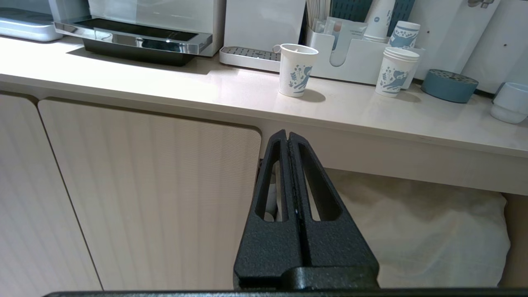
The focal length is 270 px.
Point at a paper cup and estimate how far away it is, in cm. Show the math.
Location: (402, 40)
Edges: (393, 31), (416, 38)
Span in the image = sqrt((416 - 393)^2 + (38 - 31)^2) = 24 px
Physical span: about 5.6 cm
Distance = focal length * physical span / span in the image = 270 * 5.6 / 24 = 63.0 cm
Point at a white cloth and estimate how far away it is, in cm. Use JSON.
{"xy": [431, 225], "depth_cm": 76.2}
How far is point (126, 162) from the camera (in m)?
0.542
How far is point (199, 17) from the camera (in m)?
0.643
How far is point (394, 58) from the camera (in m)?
0.599
